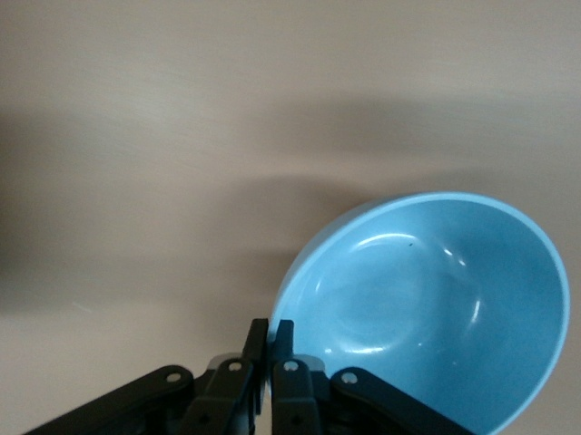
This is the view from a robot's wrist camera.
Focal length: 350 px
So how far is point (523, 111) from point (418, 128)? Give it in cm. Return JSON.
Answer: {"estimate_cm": 6.2}
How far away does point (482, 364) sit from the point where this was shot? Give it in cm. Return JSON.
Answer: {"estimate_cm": 18.2}
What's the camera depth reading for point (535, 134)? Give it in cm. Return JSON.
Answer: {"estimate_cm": 20.9}
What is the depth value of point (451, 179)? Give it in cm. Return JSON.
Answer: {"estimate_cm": 21.5}
